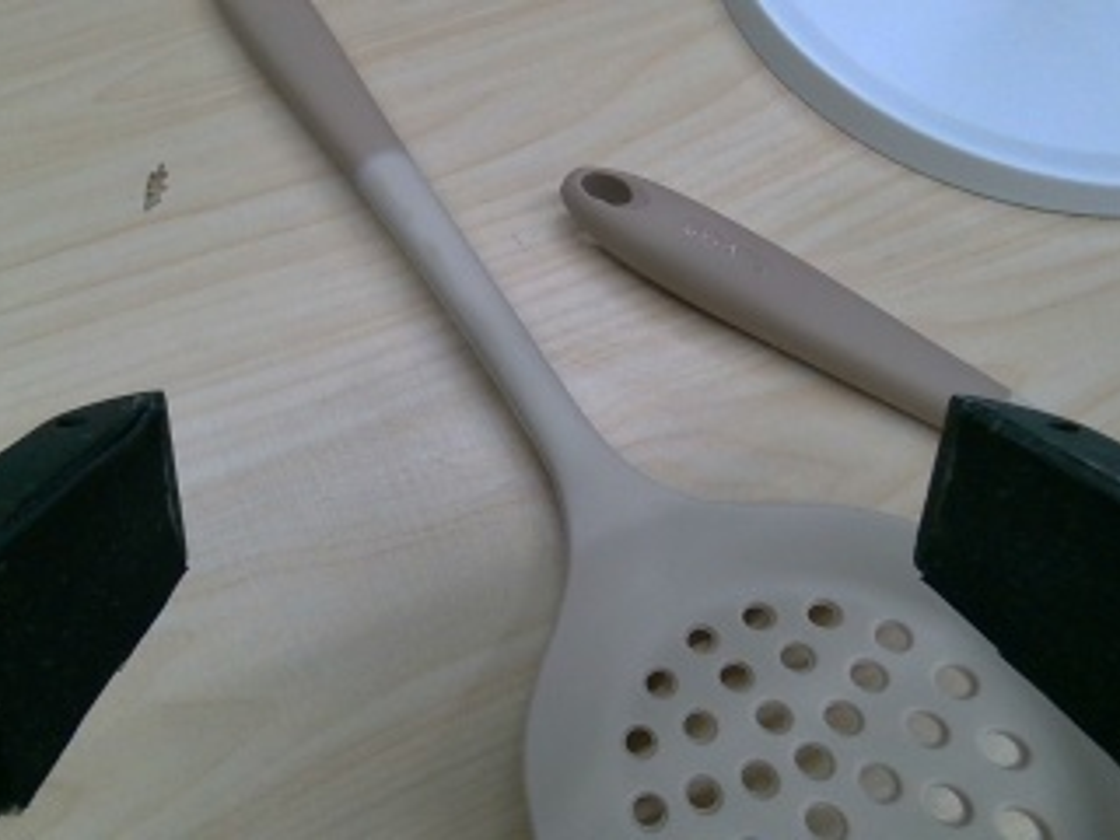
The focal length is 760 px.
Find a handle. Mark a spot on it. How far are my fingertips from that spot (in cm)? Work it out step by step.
Where the fingertips would meet: pixel (564, 433), depth ≈ 11.2 cm
Handle: pixel (726, 271), depth ≈ 18.5 cm
Ahead = object depth - fingertip depth = 18.5 - 11.2 = 7.3 cm
Right of the fingertips ≈ 4.6 cm
Down from the fingertips ≈ -3.8 cm
Total distance = sqrt(ahead^2 + right^2 + down^2) = sqrt(7.3^2 + 4.6^2 + (-3.8)^2) = 9.4 cm
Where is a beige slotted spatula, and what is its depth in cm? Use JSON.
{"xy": [778, 701], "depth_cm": 14.6}
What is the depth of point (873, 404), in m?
0.188
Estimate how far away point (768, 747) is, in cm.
13.9
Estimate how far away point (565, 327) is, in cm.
19.5
